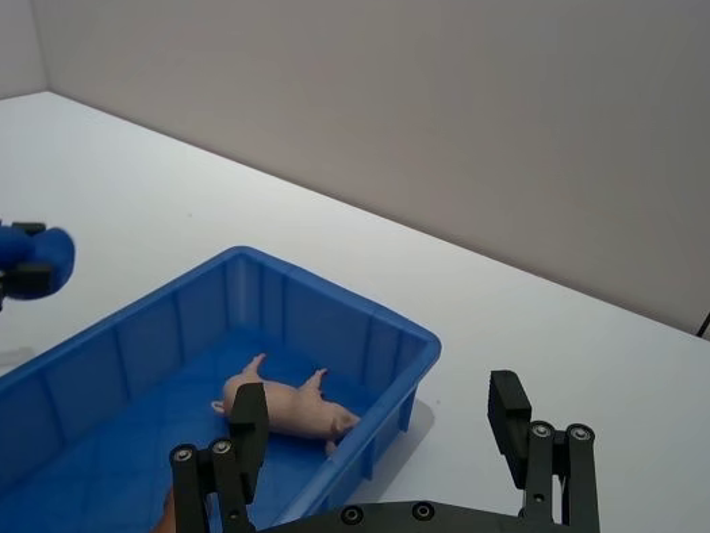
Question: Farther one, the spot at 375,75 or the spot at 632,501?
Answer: The spot at 375,75

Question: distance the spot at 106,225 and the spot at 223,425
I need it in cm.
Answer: 30.4 centimeters

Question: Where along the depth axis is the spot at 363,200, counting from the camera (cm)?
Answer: 63.7 centimeters

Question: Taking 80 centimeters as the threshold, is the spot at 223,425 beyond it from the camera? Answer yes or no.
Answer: No

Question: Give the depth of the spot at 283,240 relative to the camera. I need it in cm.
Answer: 55.9 centimeters

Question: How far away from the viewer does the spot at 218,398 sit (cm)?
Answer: 37.1 centimeters

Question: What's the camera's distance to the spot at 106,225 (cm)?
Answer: 55.5 centimeters

